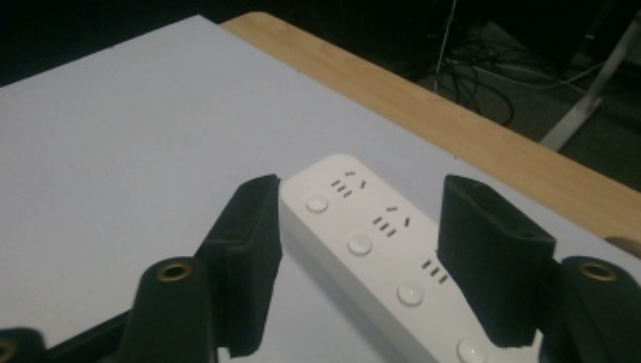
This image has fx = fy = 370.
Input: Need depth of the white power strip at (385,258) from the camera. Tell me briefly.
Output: I'd say 227 mm.
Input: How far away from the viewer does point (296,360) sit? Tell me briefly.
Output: 217 mm.
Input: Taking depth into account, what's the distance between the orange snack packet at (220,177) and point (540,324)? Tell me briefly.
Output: I can't answer that: there isn't an orange snack packet in the photo.
